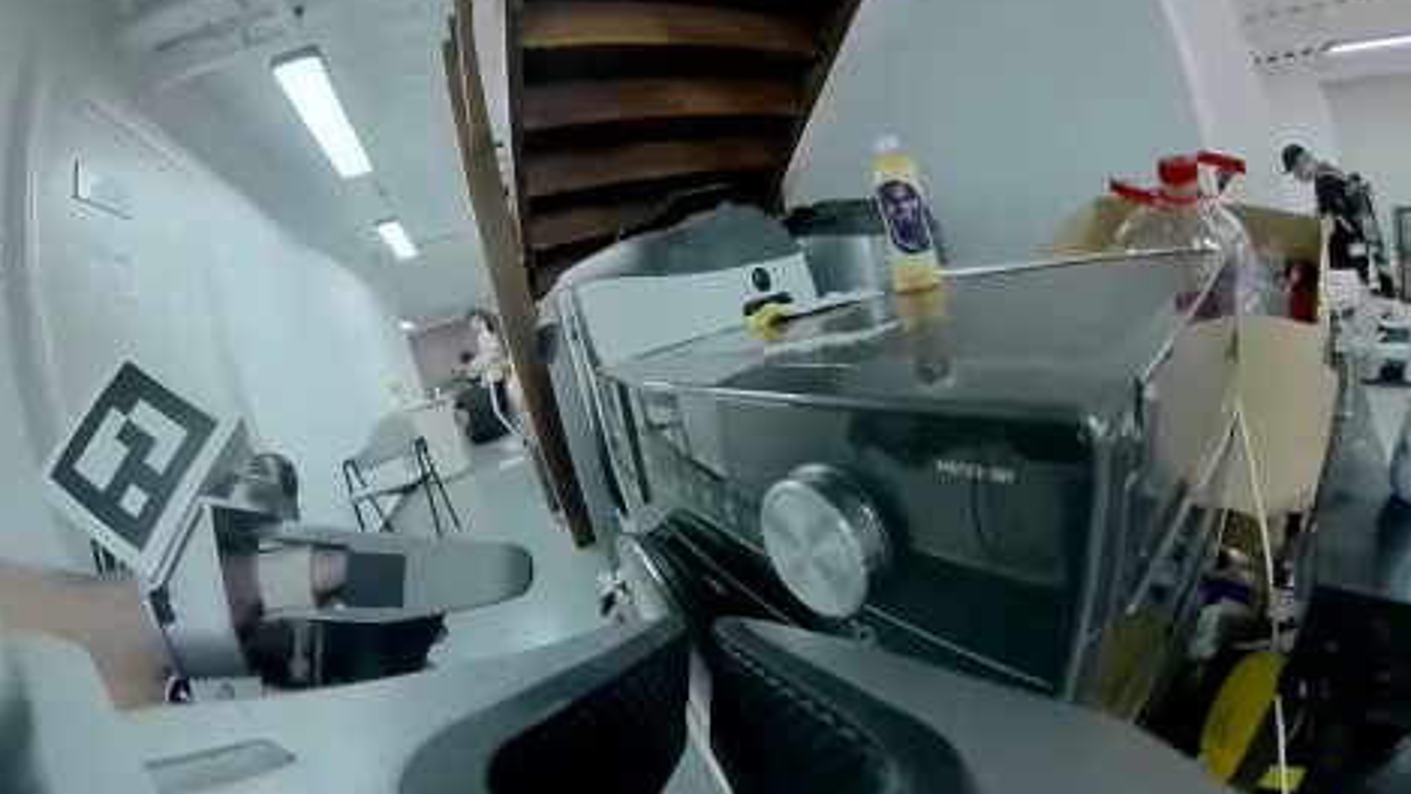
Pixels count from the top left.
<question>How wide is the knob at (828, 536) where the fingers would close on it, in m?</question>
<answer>0.057 m</answer>
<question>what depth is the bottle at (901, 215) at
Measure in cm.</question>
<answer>54.7 cm</answer>
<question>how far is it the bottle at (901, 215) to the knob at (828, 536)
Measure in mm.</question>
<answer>526 mm</answer>
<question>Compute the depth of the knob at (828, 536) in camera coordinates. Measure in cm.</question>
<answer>16.7 cm</answer>
